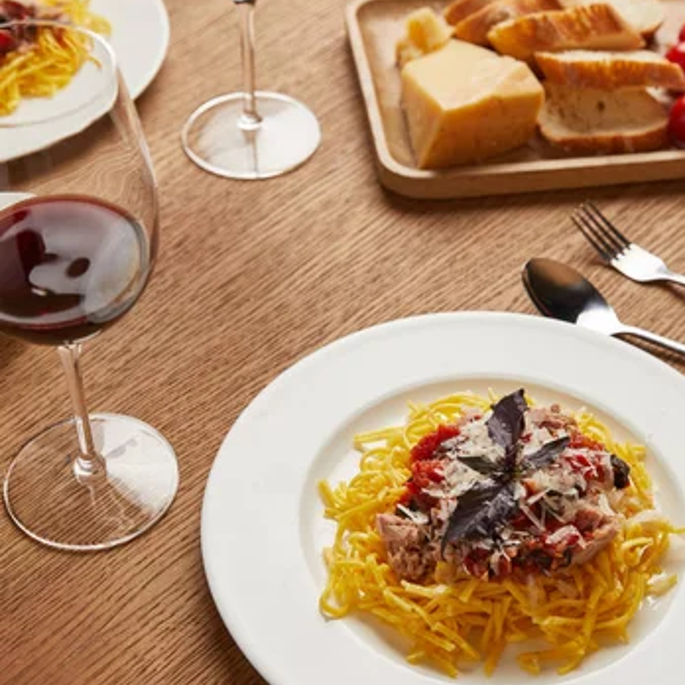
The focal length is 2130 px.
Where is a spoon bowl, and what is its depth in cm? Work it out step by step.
Location: (567, 296)
Opposite edges: (522, 266), (619, 329)
Span in the image = sqrt((619 - 522)**2 + (329 - 266)**2) = 116 px
Actual span ~ 5.8 cm
Depth = focal length * actual span / span in the image = 2130 * 5.8 / 116 = 106.5 cm
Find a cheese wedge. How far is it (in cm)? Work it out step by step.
Location: (467, 105)
Opposite edges: (406, 113), (542, 95)
Span in the image = sqrt((542 - 406)**2 + (113 - 95)**2) = 137 px
Actual span ~ 7.5 cm
Depth = focal length * actual span / span in the image = 2130 * 7.5 / 137 = 116.6 cm
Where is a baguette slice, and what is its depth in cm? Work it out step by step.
Location: (565, 32)
Opposite edges: (491, 36), (634, 30)
Span in the image = sqrt((634 - 491)**2 + (36 - 30)**2) = 143 px
Actual span ~ 8.3 cm
Depth = focal length * actual span / span in the image = 2130 * 8.3 / 143 = 123.6 cm
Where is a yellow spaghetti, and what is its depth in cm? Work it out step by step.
Location: (481, 603)
Opposite edges: (335, 540), (666, 591)
Span in the image = sqrt((666 - 335)**2 + (591 - 540)**2) = 335 px
Actual span ~ 14.3 cm
Depth = focal length * actual span / span in the image = 2130 * 14.3 / 335 = 90.9 cm
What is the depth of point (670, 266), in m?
1.120
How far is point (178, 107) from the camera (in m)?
1.207
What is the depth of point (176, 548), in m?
0.958
